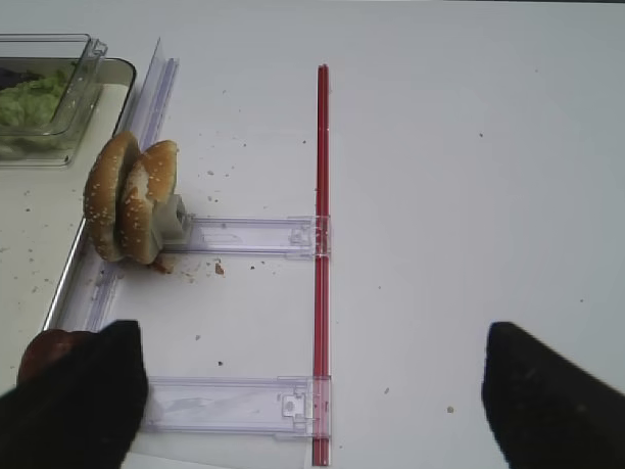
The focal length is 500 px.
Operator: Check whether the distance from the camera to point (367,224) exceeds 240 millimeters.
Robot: yes
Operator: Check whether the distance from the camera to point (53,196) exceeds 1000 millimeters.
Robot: no
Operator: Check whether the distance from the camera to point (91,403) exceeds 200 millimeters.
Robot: no
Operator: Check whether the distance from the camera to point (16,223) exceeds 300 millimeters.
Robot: yes
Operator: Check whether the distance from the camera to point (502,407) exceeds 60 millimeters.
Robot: yes
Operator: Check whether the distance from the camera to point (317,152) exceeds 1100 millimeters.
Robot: no
